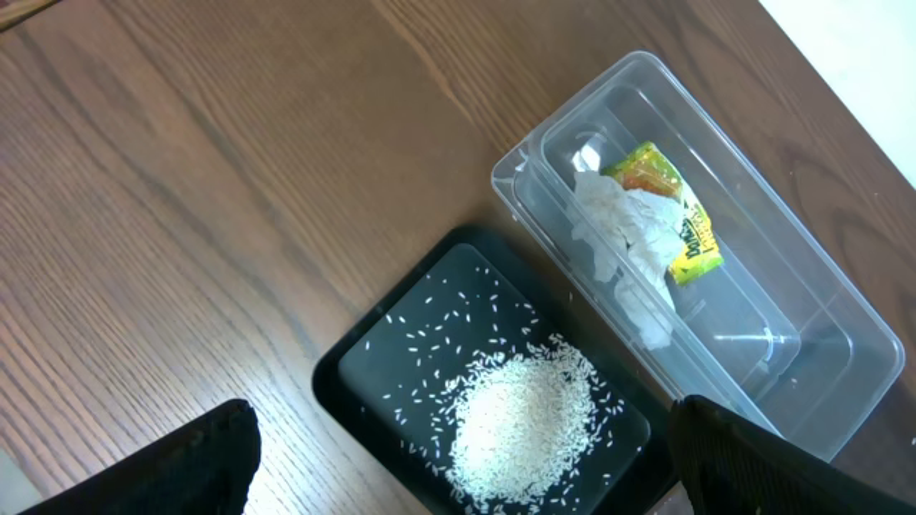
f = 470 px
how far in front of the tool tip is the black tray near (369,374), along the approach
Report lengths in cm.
The black tray near (369,374): 23.7 cm.
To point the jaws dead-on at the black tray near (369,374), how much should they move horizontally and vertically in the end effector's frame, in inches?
The gripper should go 3.0 in left and 7.4 in down.
